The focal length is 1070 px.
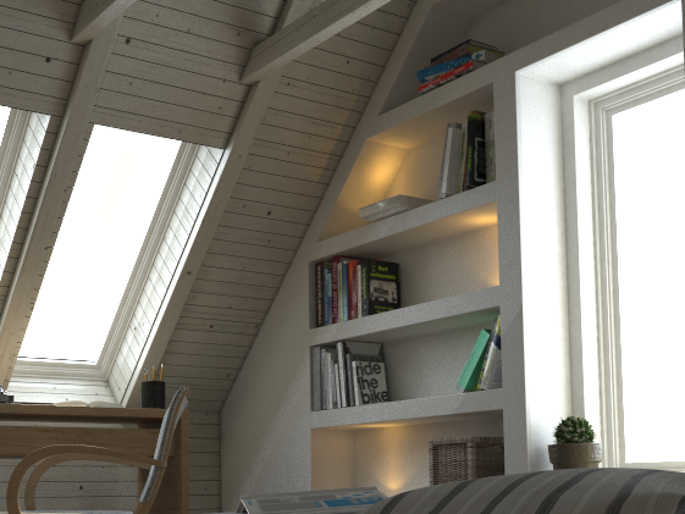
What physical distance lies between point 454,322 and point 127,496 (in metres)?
1.62

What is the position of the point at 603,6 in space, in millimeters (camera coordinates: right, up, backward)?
(798, 755, -3446)

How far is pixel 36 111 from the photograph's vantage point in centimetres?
347

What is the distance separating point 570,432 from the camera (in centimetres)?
312

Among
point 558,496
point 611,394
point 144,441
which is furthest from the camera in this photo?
point 144,441

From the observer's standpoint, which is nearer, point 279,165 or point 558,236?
point 558,236

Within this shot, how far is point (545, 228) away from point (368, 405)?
0.92 meters

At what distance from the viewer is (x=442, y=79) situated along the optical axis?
3698 millimetres

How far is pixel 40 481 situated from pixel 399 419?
1.49 meters

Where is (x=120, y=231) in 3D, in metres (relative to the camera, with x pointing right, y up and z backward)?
(-0.86, 0.10, -4.19)

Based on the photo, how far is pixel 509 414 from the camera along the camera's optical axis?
128 inches

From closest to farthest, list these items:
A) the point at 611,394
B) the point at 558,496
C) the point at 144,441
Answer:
the point at 558,496, the point at 611,394, the point at 144,441

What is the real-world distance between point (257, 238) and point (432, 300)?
871 millimetres

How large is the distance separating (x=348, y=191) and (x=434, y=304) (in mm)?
719

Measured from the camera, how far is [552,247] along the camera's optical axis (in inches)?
134

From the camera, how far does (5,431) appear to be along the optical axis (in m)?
3.57

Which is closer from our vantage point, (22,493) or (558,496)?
(558,496)

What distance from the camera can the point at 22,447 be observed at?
3.60 meters

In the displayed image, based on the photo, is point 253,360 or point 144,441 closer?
point 144,441

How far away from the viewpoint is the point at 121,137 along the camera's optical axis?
3957mm

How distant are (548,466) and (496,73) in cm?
124

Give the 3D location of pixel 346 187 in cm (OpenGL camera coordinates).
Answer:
(1, 26, -411)

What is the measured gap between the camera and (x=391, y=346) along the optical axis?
161 inches
